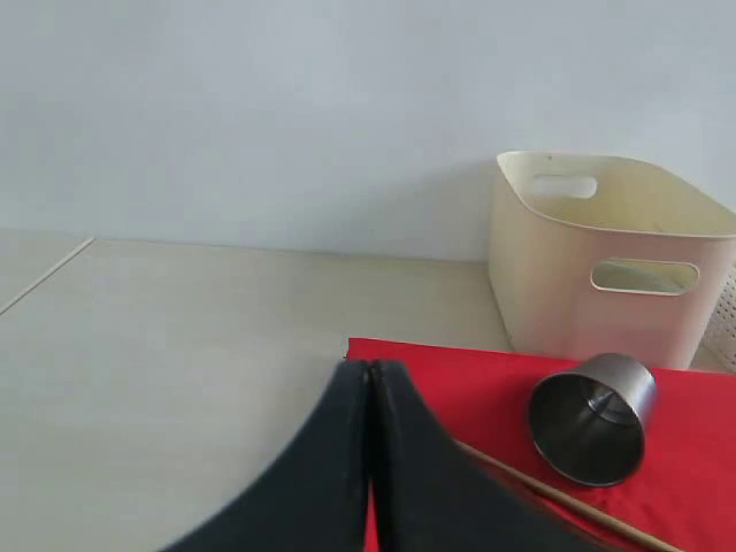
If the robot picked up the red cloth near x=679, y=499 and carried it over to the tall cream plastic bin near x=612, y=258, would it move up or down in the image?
Up

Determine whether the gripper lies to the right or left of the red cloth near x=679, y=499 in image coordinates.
Left

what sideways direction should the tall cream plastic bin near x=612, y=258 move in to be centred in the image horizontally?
Left

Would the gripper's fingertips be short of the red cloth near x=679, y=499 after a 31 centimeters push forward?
No

